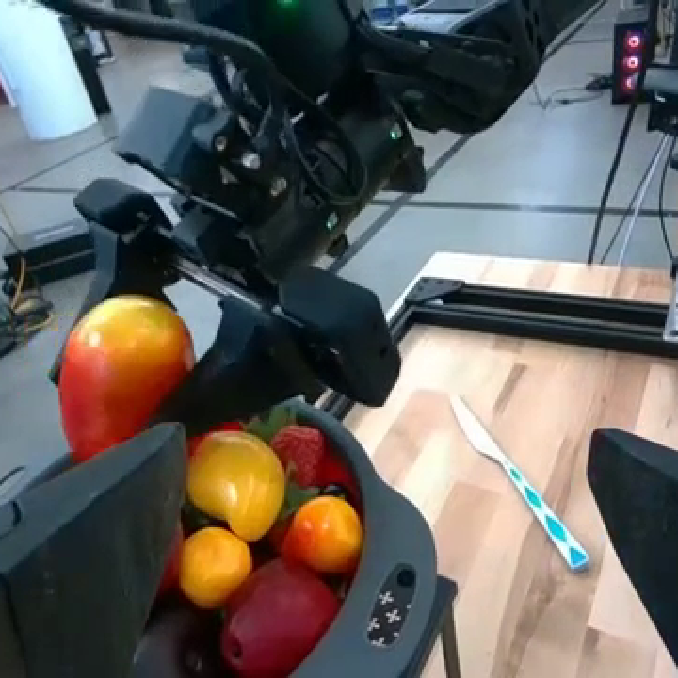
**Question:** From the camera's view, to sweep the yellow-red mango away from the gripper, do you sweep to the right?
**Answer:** no

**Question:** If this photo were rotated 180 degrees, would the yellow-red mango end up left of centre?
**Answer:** no

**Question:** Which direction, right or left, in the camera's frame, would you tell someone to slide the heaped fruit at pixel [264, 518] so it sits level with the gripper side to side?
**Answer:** right

